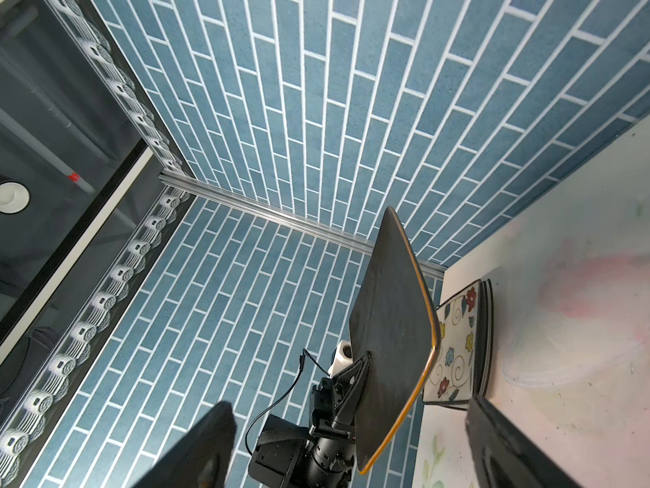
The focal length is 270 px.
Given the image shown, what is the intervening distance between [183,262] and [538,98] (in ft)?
2.928

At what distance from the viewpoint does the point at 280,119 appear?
1.908 ft

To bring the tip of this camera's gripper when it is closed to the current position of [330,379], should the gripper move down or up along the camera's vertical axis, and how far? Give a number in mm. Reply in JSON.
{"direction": "down", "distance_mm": 111}

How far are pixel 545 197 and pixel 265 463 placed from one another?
1.905 ft

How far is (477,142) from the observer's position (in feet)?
1.511

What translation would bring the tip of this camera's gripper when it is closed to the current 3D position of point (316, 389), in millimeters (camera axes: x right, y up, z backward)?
(-16, -122, -258)

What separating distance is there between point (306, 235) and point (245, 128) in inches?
14.15

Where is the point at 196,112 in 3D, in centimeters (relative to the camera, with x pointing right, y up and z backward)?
(-28.5, 27.6, -65.5)

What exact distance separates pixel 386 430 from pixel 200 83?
636 mm

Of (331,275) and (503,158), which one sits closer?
(503,158)

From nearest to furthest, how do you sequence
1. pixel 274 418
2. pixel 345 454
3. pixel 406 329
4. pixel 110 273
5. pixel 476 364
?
pixel 406 329
pixel 345 454
pixel 274 418
pixel 476 364
pixel 110 273

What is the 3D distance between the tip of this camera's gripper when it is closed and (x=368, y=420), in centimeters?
21.1

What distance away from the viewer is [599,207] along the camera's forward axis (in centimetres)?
33.9

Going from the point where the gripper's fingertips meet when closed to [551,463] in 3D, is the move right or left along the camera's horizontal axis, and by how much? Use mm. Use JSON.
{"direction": "right", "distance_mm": 48}

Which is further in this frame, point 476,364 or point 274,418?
point 476,364

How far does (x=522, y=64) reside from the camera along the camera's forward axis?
34.7 centimetres

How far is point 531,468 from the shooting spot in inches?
2.26

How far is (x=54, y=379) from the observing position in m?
0.715

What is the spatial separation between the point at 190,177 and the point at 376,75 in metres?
0.715

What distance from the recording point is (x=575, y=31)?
0.992 ft

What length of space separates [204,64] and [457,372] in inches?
27.74

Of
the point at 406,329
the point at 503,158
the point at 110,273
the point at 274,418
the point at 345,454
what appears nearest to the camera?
the point at 406,329

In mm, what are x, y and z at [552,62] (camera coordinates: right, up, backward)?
(288, 214, -333)

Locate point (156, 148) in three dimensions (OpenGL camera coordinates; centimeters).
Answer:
(-48.4, 25.8, -85.2)

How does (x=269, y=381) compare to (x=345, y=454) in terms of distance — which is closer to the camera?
(x=345, y=454)

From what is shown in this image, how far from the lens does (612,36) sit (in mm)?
293

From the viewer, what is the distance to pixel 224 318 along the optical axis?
0.787 metres
